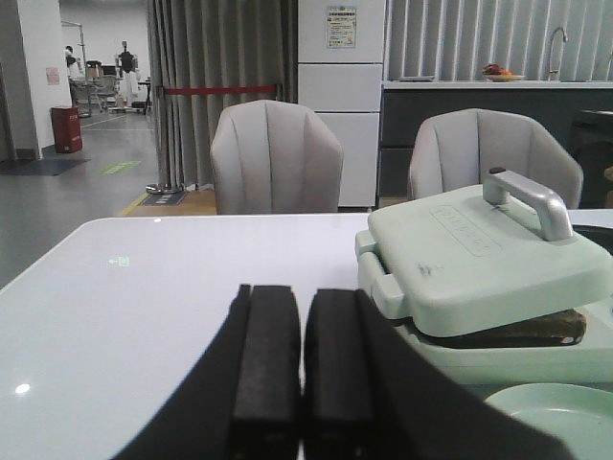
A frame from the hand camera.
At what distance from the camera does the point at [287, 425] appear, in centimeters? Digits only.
7.3

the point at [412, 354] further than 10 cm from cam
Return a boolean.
false

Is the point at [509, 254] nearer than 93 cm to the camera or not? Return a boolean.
true

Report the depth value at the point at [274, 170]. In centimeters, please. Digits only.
177.9

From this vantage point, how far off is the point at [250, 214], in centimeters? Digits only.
174.1

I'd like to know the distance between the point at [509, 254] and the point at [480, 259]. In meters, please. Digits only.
0.024

